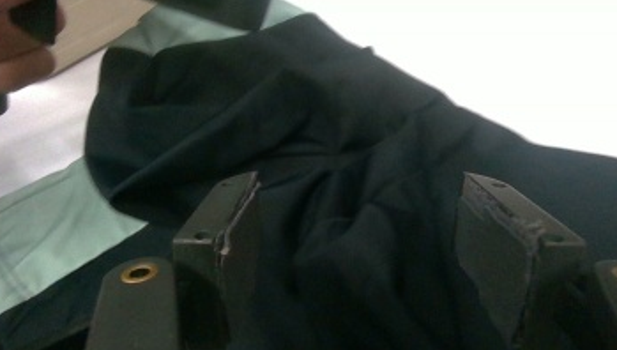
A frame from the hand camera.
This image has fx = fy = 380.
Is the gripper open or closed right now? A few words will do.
It is open.
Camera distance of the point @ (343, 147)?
I'd estimate 0.193 m.
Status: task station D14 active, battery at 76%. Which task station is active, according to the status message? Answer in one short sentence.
The active task station is D14.
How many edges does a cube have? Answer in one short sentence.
A cube has twelve edges.
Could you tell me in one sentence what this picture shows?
A crumpled dark cloth lies partly over a pale green one on a white surface, with two dark gripper jaws in the foreground.
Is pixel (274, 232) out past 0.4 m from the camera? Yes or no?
No.
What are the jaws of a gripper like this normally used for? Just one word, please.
Grasping
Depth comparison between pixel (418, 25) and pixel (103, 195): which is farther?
Looks like pixel (418, 25).
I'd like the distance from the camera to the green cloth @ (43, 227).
The camera is 0.219 m from the green cloth @ (43, 227).
